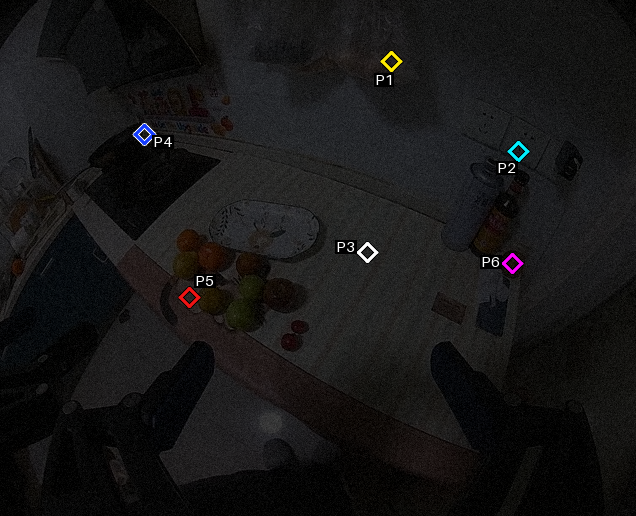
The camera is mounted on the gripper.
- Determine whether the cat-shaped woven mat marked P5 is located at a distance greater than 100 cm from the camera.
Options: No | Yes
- No
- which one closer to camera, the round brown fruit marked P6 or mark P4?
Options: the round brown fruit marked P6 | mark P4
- the round brown fruit marked P6
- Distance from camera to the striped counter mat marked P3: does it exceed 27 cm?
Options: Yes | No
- Yes
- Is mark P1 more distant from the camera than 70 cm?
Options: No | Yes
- No
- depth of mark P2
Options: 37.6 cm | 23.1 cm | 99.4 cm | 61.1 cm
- 37.6 cm
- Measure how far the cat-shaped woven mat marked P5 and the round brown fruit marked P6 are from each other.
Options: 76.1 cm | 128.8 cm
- 76.1 cm
